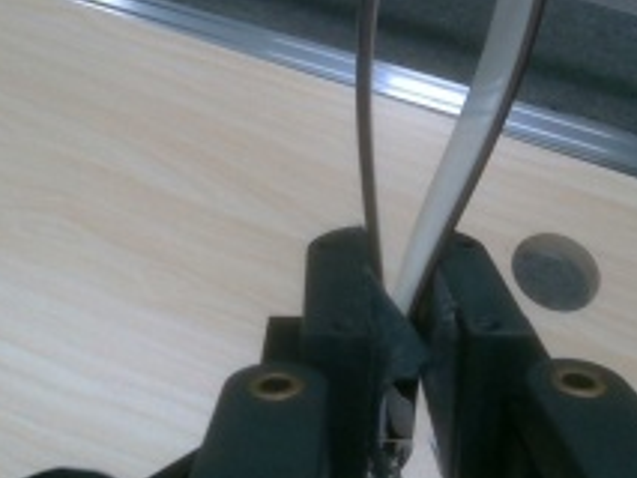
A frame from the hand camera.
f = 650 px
Need depth of the point at <85, 458> from the camera. Answer in mm. Digits only.
302
Need depth of the point at <127, 425> from the camera. Answer in mm. Digits only.
310
Need depth of the point at <67, 156> from the camera. Answer in mm. Digits only.
386
